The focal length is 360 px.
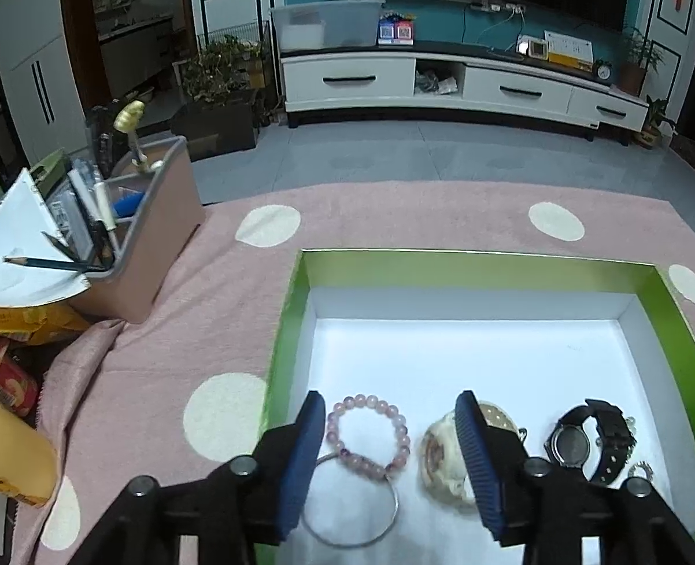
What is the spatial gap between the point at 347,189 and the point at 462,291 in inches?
8.13

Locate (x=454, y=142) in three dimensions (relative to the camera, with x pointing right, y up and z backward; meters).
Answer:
(0.471, 0.646, -1.480)

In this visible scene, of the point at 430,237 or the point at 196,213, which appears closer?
the point at 430,237

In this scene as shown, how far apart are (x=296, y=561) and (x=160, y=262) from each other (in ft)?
0.936

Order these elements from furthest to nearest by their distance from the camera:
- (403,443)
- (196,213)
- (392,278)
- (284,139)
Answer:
1. (284,139)
2. (196,213)
3. (392,278)
4. (403,443)

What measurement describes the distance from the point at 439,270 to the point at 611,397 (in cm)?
17.2

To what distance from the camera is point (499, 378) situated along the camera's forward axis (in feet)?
0.765

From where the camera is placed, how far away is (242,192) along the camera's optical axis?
1.280 meters

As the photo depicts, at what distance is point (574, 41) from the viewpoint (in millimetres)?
1381

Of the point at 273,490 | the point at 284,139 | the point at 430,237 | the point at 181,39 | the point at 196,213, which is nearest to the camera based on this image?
the point at 273,490

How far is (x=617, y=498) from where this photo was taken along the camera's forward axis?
0.052m

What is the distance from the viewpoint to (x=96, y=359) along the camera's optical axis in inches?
9.93

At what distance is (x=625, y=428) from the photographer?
136 mm

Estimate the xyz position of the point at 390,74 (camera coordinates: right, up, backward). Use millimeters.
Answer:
(171, 960, -1430)

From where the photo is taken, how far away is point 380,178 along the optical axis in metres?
1.282

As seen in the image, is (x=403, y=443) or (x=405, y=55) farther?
(x=405, y=55)

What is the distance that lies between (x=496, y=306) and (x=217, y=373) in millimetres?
221

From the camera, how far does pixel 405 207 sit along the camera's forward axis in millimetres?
373

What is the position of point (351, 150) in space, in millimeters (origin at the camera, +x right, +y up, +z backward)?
(9, 566, -1448)

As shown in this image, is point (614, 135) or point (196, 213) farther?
point (614, 135)

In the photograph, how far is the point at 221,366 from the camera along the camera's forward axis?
0.845 feet

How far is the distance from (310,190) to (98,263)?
9.60 inches

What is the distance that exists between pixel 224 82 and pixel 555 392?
184.0cm
